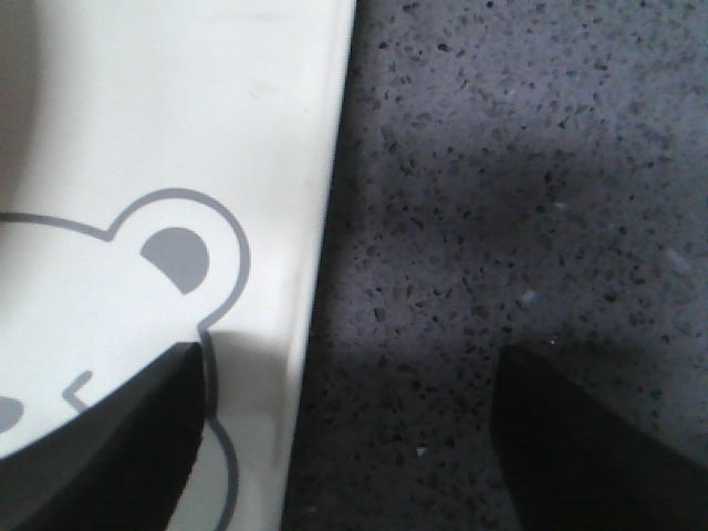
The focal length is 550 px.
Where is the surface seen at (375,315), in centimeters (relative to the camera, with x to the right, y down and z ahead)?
(0.5, 1.7, 13.4)

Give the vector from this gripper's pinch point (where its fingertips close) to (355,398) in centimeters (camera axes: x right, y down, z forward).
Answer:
(0.0, 0.7, 1.1)

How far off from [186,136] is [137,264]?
0.033 meters

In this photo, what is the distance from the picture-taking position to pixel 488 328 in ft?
0.437

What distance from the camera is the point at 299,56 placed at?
0.451 feet

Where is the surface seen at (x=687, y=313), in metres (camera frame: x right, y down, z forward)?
(0.080, 0.016, 0.133)

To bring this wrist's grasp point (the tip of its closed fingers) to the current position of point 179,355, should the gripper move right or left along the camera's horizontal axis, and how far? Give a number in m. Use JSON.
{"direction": "left", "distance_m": 0.034}

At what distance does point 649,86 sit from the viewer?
0.141 metres

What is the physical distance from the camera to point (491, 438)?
12.8 cm

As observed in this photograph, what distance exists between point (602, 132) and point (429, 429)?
86mm

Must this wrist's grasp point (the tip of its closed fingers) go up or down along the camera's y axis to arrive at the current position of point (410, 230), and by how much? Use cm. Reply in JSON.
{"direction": "up", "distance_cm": 3.4}

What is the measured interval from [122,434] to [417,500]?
2.98 inches

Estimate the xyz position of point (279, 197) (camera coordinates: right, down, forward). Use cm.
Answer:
(-1.8, -1.2, 13.3)

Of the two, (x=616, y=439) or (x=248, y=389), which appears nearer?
(x=616, y=439)

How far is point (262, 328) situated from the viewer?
129 millimetres

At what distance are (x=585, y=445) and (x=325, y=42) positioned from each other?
0.349 ft

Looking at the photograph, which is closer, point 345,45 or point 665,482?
point 665,482

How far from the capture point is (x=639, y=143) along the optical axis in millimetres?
139

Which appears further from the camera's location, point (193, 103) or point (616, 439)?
point (193, 103)

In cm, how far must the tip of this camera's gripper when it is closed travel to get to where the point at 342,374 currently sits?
1.3

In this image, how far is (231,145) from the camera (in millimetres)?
134

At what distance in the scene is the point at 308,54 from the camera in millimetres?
138

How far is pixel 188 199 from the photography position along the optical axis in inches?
5.20

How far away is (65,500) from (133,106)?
0.098m

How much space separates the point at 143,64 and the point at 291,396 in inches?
3.49
